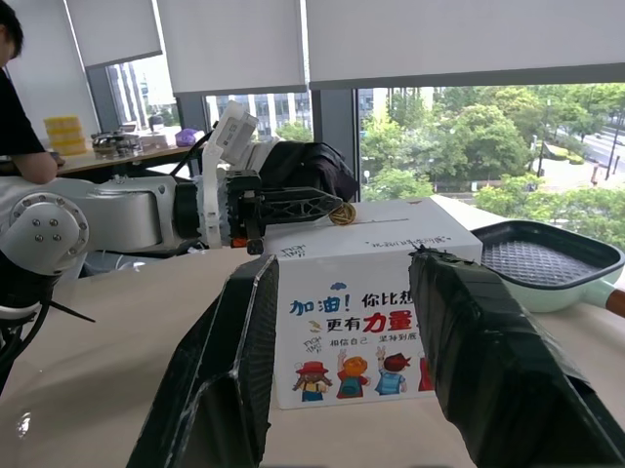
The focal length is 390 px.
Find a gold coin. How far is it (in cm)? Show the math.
Pixel: (341, 214)
Edges: (335, 223), (353, 206)
Apparent span = √((353 − 335)² + (223 − 206)²) = 25 px
Physical span ≈ 2.2 cm
Depth = focal length × physical span ÷ apparent span = 390 × 2.2 ÷ 25 = 34.3 cm
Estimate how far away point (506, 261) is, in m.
0.512
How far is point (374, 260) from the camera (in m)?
0.286
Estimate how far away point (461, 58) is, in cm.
70.5
